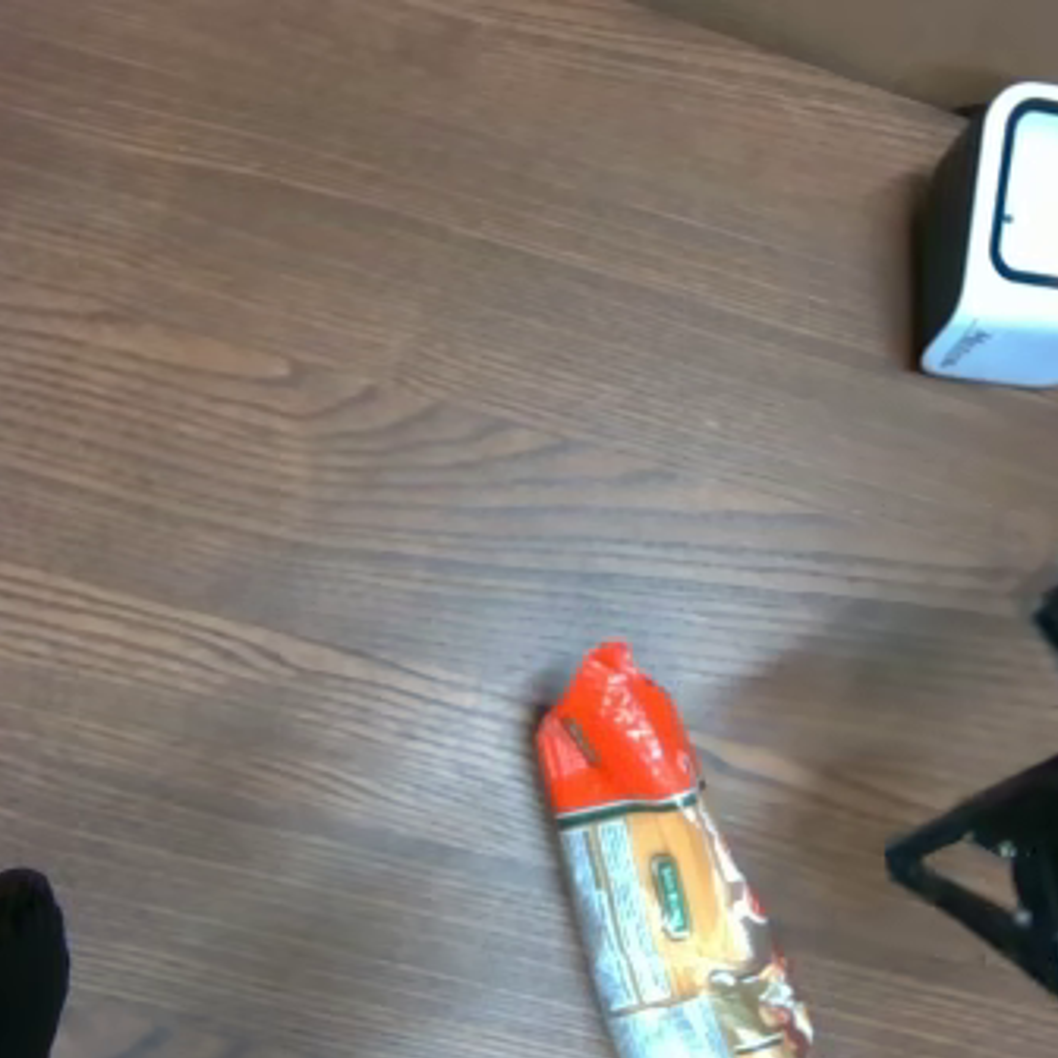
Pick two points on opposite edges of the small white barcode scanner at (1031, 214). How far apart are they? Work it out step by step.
True span ~ 13.8 cm
Edge pixels: (1007, 382), (1051, 86)
Span in the image = sqrt((1051 - 1007)**2 + (382 - 86)**2) = 299 px
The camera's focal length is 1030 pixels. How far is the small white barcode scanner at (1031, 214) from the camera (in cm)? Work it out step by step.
Distance = focal length * true span / span in the image = 1030 * 13.8 / 299 = 47.5 cm
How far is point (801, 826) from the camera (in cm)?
46.5
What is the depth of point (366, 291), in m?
0.48
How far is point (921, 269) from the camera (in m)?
0.54
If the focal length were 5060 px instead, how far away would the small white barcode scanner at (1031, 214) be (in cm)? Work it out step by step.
Distance = focal length * true span / span in the image = 5060 * 13.8 / 299 = 233.5 cm
